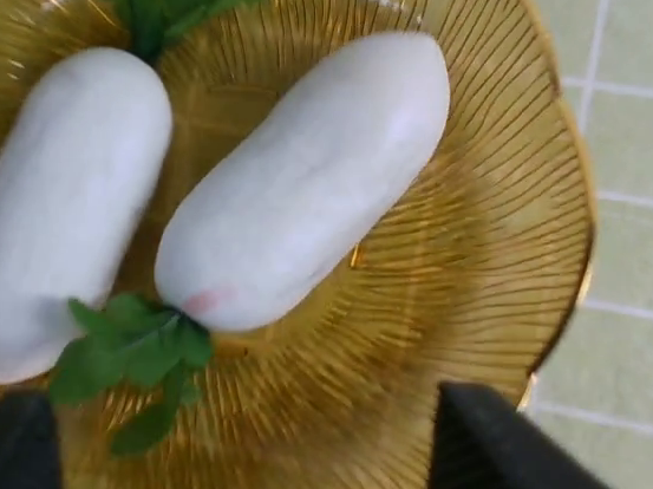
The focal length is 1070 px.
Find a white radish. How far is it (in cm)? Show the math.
Position in the image: (289, 201)
Endpoints: (182, 311), (439, 48)
Span in the image = √((439 - 182)² + (311 - 48)²) = 368 px
Real span ≈ 11.9 cm
Distance = focal length · real span / span in the image = 1070 · 11.9 / 368 = 34.6 cm
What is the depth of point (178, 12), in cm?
37.9
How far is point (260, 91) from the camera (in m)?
0.395
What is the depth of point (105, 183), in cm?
35.3
